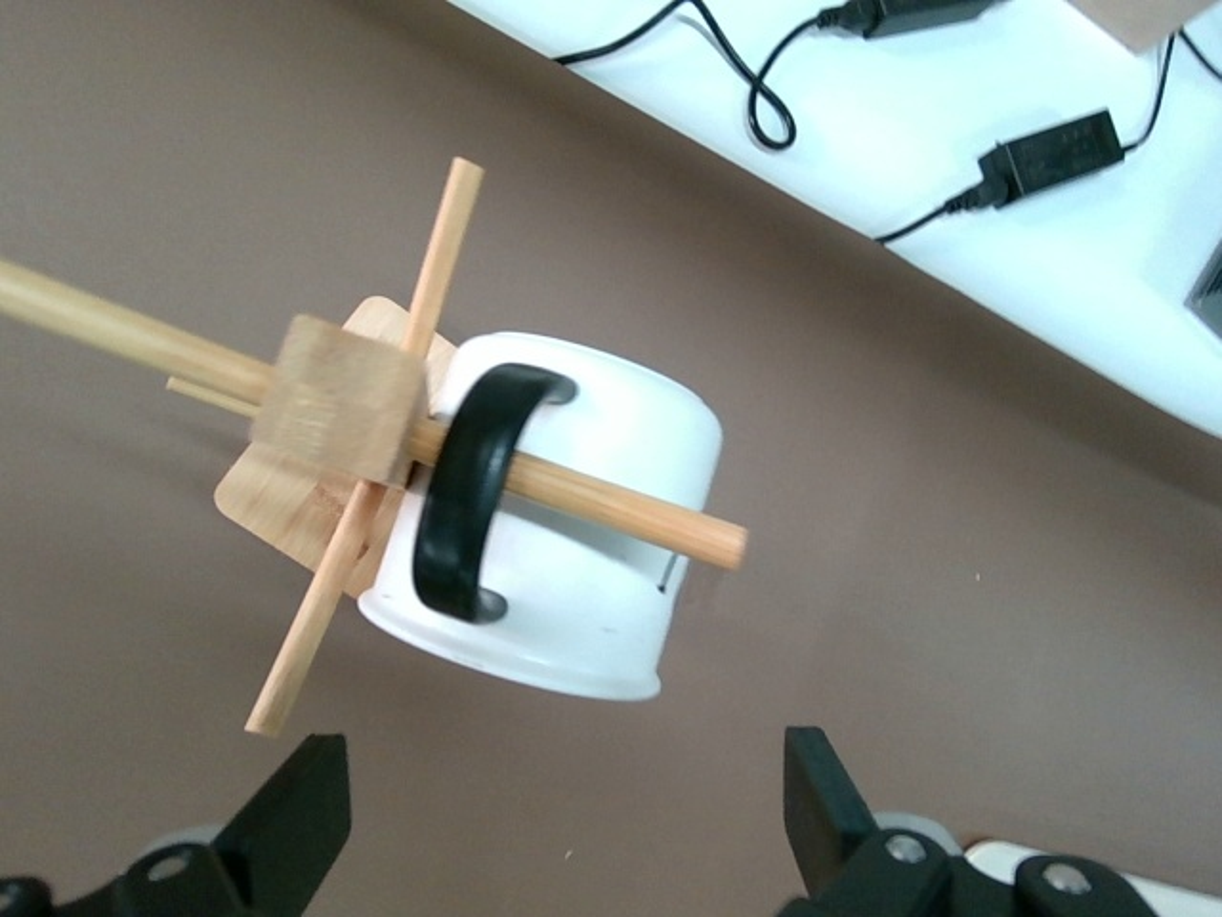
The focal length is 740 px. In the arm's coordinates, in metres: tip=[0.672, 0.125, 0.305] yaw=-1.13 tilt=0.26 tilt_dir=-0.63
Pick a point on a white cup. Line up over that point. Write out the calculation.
White cup: pixel (592, 593)
Spot straight below the gripper: (490, 585)
Offset right in the picture: about 0.010 m
Offset up in the picture: about 0.031 m
Picture right, in the arm's axes = (cos(yaw), sin(yaw)) = (cos(-1.13), sin(-1.13)) = (0.427, -0.904)
Picture up, in the arm's axes = (-sin(yaw), cos(yaw)) = (0.904, 0.427)
Move = offset right * picture right + offset up * picture up = 0.010 * (0.427, -0.904) + 0.031 * (0.904, 0.427) = (0.032, 0.004) m
Goal = tip + move = (0.672, 0.125) + (0.032, 0.004) = (0.704, 0.129) m
Distance to move = sqrt(0.032^2 + 0.004^2) = 0.032 m
Lined up before moving (within 0.02 m)? 0.032 >= 0.02, so no
